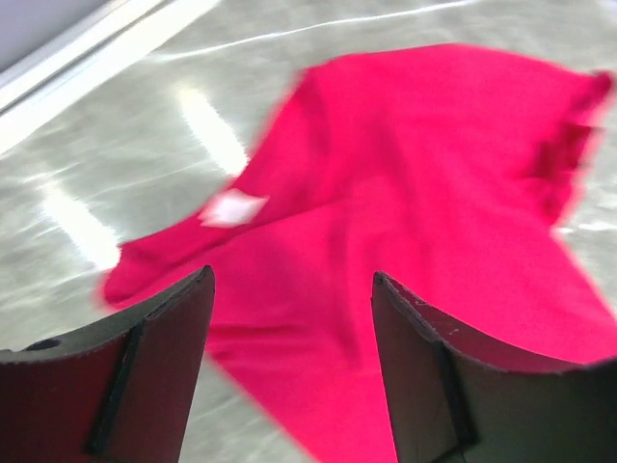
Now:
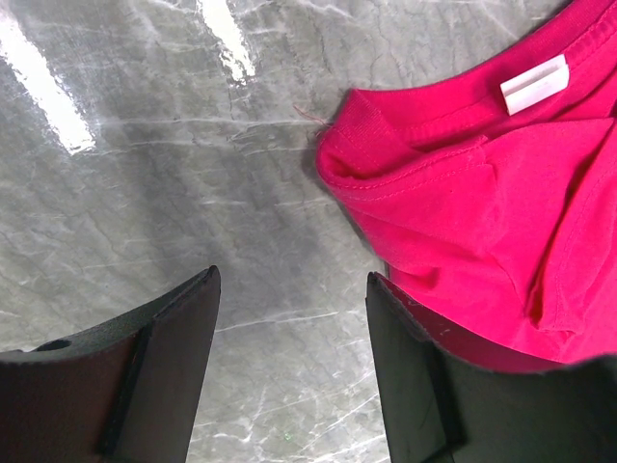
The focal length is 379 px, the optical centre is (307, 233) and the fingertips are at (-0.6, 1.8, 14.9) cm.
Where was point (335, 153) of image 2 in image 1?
[115, 285]
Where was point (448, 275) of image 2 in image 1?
[241, 349]
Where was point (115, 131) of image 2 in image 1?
out of view
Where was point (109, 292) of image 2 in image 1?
out of view
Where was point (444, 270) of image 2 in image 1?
[235, 346]
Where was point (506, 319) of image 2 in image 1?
[336, 377]
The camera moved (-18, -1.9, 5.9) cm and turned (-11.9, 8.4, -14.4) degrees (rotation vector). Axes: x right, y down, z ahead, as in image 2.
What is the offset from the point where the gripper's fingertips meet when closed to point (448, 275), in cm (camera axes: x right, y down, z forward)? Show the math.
Same point in image 1: (241, 349)
Lens distortion: small
Corrected for the turn = (241, 349) rotated by (11.9, -8.4, 14.4) degrees = (168, 244)
Parallax in x = 168 - 448 = -280 px
Pixels from centre = 168 - 307 = -139 px
Depth = (focal length * move right - pixels from centre * move ahead) / parallax = (379 * (-18) - (-139) * 5.9) / (-280) = (-6822 - (-820.1)) / (-280) = -6001.9 / (-280) = 21.4 cm
Right of the camera = (x - centre x) * depth / focal length = (448 - 307) * 21.4 / 379 = 8.0 cm
Down from the camera = (y - centre y) * depth / focal length = (275 - 233) * 21.4 / 379 = 2.4 cm
Offset = (right, down, depth) - fingertips = (8.0, 2.4, 21.4) - (-0.6, 1.8, 14.9) = (8.6, 0.6, 6.5) cm
Between the fingers? no
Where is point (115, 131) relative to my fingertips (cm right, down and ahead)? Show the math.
Same point in image 1: out of view, so can't triangulate
Depth ~ 14.2 cm
Right of the camera = (x - centre x) * depth / focal length = (115 - 307) * 14.2 / 379 = -7.2 cm
Down from the camera = (y - centre y) * depth / focal length = (131 - 233) * 14.2 / 379 = -3.8 cm
Offset = (right, down, depth) - fingertips = (-7.2, -3.8, 14.2) - (-0.6, 1.8, 14.9) = (-6.6, -5.6, -0.7) cm
Between the fingers? no
